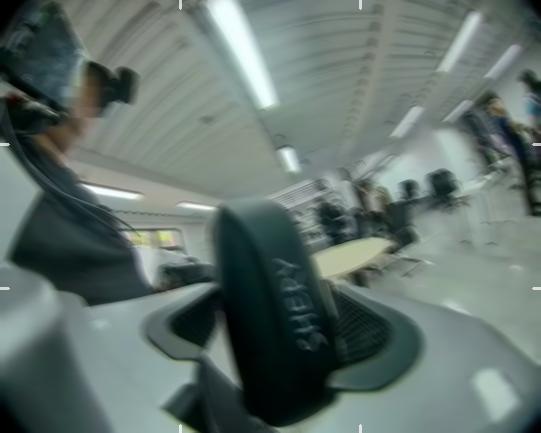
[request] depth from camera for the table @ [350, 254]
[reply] Approximately 1.28m.
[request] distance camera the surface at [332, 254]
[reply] Approximately 1.52m.
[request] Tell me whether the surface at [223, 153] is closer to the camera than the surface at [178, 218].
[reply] Yes.
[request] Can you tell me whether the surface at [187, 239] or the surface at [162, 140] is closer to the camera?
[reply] The surface at [162, 140].
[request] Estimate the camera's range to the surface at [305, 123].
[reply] Approximately 2.29m.
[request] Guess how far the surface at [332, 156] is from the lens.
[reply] Approximately 4.11m.
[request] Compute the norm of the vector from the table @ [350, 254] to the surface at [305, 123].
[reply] Approximately 2.31m.
